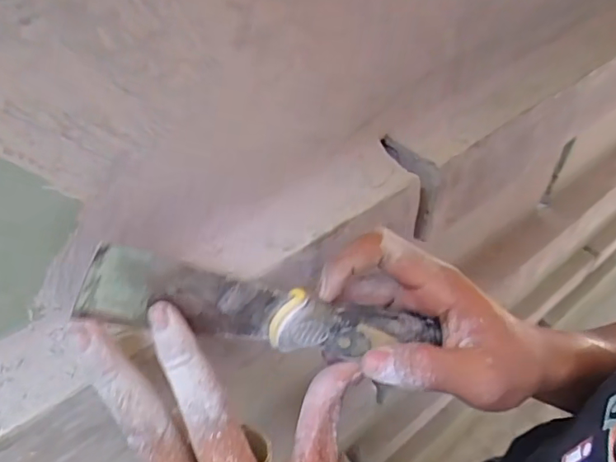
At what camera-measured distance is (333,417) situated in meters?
0.25

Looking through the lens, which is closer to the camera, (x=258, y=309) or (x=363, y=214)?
(x=258, y=309)

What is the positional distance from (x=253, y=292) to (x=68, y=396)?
0.297 ft

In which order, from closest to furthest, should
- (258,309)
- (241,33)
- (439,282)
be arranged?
(241,33), (258,309), (439,282)

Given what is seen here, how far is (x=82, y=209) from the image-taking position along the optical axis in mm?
215

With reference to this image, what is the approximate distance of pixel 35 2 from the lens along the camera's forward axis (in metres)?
0.16

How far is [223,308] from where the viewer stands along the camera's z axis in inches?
9.02

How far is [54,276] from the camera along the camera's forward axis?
0.23m

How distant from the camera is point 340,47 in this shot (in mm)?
256

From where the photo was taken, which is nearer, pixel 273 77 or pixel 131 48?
pixel 131 48

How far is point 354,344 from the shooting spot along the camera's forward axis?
256mm

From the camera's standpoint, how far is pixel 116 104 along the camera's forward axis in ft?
0.65

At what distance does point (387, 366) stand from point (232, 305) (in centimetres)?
8.3

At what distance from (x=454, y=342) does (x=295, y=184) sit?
12.2 centimetres

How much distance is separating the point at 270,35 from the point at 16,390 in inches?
7.43

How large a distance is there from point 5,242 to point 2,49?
0.08 metres

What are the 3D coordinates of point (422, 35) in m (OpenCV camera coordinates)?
(0.067, -0.113, 0.297)

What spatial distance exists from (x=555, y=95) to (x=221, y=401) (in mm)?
313

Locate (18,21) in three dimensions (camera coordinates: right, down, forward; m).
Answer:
(-0.091, -0.066, 0.160)

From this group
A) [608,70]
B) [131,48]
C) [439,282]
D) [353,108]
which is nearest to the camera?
[131,48]

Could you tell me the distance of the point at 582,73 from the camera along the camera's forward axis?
381mm

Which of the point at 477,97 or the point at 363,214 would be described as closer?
the point at 363,214

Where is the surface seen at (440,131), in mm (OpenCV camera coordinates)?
(87, -65, 334)
